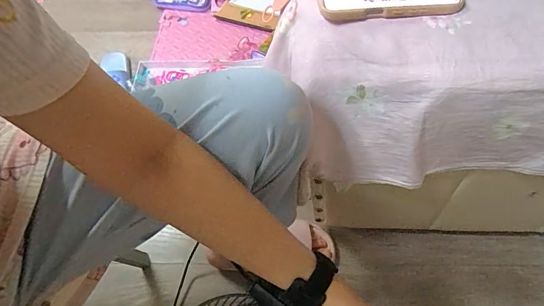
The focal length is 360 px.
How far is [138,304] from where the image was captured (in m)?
0.739

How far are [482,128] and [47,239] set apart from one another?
48.7 cm

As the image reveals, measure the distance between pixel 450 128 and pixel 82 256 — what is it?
44.5cm

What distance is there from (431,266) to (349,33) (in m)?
0.533

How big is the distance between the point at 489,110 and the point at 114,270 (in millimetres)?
764

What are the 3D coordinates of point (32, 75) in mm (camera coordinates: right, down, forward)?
(-143, -47, 231)

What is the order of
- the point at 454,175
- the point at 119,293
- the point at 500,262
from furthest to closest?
the point at 119,293
the point at 500,262
the point at 454,175

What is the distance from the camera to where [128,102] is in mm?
297

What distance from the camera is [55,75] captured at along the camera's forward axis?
24.1 cm

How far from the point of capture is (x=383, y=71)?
1.276 feet

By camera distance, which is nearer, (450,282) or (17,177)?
(17,177)

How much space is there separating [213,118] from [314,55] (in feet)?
0.508

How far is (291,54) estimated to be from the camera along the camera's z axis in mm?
446

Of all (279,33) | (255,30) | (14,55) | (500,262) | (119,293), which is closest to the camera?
(14,55)

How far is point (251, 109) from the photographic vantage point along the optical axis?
0.333 m

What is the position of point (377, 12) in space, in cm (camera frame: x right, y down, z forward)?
(11.7, -15.6, 37.9)

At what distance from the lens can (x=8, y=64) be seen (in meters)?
0.222

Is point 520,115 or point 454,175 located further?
point 454,175

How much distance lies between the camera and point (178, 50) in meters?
1.119

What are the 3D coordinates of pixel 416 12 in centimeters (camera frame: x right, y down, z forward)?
(16.1, -15.6, 37.4)

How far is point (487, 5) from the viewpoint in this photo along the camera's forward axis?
37.5 centimetres

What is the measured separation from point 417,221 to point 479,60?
36.3 cm

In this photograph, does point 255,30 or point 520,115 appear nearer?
point 520,115
